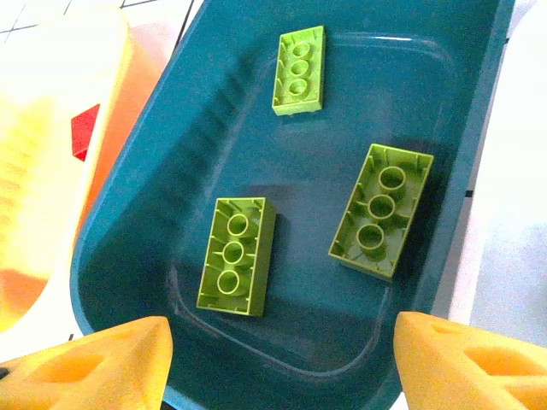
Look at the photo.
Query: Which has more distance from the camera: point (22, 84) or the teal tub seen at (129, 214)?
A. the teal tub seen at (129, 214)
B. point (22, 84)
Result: B
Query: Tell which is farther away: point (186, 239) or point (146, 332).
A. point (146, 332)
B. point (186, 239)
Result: B
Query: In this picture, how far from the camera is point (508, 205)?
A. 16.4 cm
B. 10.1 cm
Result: A
